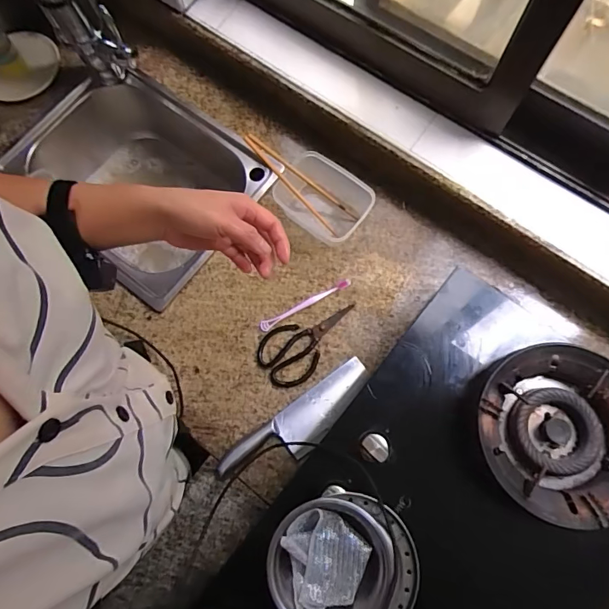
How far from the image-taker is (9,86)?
884 millimetres

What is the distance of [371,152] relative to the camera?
2.525 feet

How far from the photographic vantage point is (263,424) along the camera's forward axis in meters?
0.707

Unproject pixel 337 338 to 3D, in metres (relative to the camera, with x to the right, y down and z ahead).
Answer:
(0.056, 0.058, 0.741)

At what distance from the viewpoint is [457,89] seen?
0.702 meters

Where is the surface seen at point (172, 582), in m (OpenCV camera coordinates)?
(-0.198, 0.416, 0.651)

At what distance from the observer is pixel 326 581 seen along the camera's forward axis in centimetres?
53.0

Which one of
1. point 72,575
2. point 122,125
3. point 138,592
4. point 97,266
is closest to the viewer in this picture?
point 72,575

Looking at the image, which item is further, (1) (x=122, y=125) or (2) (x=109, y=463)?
(1) (x=122, y=125)

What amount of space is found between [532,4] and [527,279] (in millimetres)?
411

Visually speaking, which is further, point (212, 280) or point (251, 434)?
point (212, 280)

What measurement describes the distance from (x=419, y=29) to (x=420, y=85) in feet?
0.264

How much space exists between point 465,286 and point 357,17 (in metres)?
0.477

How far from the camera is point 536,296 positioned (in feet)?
2.443

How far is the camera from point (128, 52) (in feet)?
2.657

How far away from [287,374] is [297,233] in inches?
10.08

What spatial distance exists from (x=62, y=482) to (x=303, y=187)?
0.616 meters

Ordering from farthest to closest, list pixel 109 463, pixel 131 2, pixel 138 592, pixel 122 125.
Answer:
pixel 122 125, pixel 131 2, pixel 138 592, pixel 109 463

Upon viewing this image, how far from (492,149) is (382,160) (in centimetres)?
18.5

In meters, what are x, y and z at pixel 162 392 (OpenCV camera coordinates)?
(-0.149, 0.093, 0.456)

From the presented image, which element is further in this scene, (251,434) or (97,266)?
(251,434)

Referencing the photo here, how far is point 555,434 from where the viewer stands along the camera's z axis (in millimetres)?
593

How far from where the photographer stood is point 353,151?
78.8 cm
